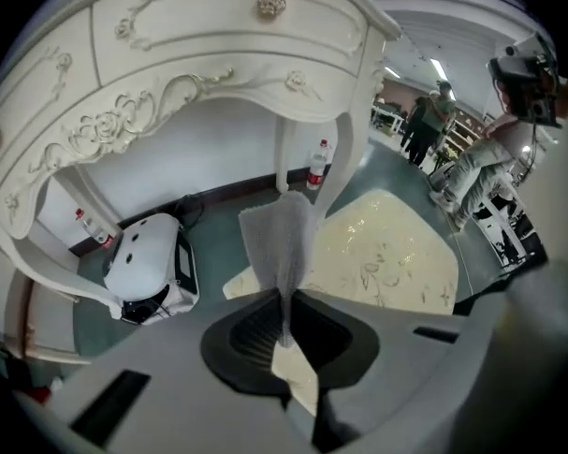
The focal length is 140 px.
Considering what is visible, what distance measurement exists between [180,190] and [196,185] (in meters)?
0.080

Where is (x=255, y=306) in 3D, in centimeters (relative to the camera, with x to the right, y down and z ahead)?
(-1.7, 5.0, 8.0)

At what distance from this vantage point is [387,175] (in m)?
1.148

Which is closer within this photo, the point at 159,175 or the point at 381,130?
the point at 159,175

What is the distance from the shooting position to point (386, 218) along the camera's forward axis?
0.705 feet

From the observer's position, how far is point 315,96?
164 millimetres

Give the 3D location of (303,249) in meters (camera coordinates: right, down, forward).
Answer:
(0.015, 0.017, 0.103)

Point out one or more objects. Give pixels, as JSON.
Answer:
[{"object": "white machine", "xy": [145, 260]}, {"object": "seat", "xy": [395, 252]}, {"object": "cloth", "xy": [282, 233]}, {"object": "white carved dressing table", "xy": [220, 68]}]

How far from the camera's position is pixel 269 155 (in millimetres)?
662

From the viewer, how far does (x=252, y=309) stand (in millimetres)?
77

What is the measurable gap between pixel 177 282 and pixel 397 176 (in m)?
1.824

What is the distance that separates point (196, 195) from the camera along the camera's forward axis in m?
0.622

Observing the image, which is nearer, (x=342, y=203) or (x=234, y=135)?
(x=234, y=135)

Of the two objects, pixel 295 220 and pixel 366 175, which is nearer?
pixel 295 220

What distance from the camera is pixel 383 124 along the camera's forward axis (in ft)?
10.567

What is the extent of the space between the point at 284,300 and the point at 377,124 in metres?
5.489

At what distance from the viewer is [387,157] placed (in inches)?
57.16

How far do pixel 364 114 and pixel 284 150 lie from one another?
40.8cm
